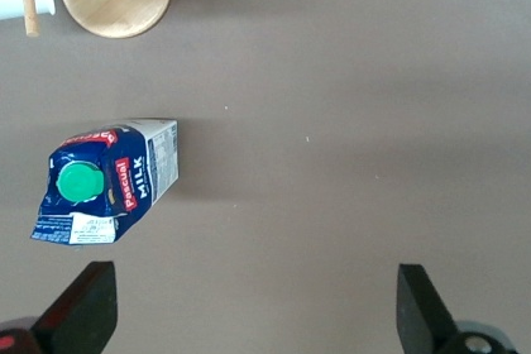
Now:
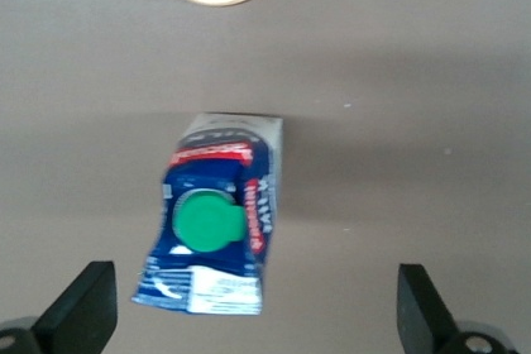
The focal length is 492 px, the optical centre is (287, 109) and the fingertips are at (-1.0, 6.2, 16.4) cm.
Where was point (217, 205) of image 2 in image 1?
[86, 171]
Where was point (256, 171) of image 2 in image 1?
[129, 152]
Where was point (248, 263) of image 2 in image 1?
[107, 207]
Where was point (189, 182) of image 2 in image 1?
[68, 157]
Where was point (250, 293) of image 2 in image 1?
[109, 228]
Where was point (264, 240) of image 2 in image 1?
[139, 202]
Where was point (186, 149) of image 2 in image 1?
[73, 137]
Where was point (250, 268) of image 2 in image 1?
[108, 210]
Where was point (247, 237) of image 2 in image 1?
[109, 193]
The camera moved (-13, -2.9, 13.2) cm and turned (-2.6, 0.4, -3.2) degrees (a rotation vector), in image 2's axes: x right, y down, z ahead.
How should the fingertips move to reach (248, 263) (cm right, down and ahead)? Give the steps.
Match in image 1: (107, 207)
Lens distortion: small
Corrected for the turn = (107, 207) rotated by (2.6, -0.4, 3.2) degrees = (100, 174)
Disparity in x = 100 − 248 = -148 px
Pixels from centre = 100 − 287 = -187 px
Depth = (focal length × move right − pixels from centre × move ahead) / disparity = (492 × (-13) − (-187) × 13.2) / (-148) = (-6396 − (-2468.4)) / (-148) = -3927.6 / (-148) = 26.5 cm
Right of the camera = (x − centre x) × depth / focal length = (248 − 287) × 26.5 / 492 = -2.1 cm
Down from the camera = (y − centre y) × depth / focal length = (263 − 109) × 26.5 / 492 = 8.3 cm
Offset = (right, down, depth) − fingertips = (-2.1, 8.3, 26.5) − (-1.0, 6.2, 16.4) = (-1.1, 2.1, 10.1) cm
Between the fingers? no
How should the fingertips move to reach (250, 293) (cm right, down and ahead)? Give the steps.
Match in image 1: (109, 228)
Lens distortion: small
Corrected for the turn = (109, 228) rotated by (2.6, -0.4, 3.2) degrees = (101, 195)
Disparity in x = 101 − 250 = -149 px
Pixels from centre = 101 − 287 = -186 px
Depth = (focal length × move right − pixels from centre × move ahead) / disparity = (492 × (-13) − (-186) × 13.2) / (-149) = (-6396 − (-2455.2)) / (-149) = -3940.8 / (-149) = 26.4 cm
Right of the camera = (x − centre x) × depth / focal length = (250 − 287) × 26.4 / 492 = -2.0 cm
Down from the camera = (y − centre y) × depth / focal length = (293 − 109) × 26.4 / 492 = 9.9 cm
Offset = (right, down, depth) − fingertips = (-2.0, 9.9, 26.4) − (-1.0, 6.2, 16.4) = (-1.0, 3.7, 10.0) cm
Between the fingers? no
